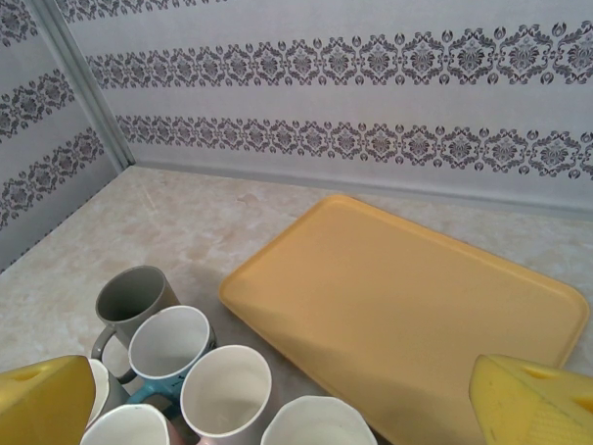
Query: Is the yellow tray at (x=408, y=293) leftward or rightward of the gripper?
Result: That's right.
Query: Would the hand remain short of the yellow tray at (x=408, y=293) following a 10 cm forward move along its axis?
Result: Yes
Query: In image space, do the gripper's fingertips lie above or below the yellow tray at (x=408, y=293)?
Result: In the image, the gripper's fingertips are below the yellow tray at (x=408, y=293).
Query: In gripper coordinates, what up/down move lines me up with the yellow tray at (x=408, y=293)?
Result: It's 21.0 cm down.
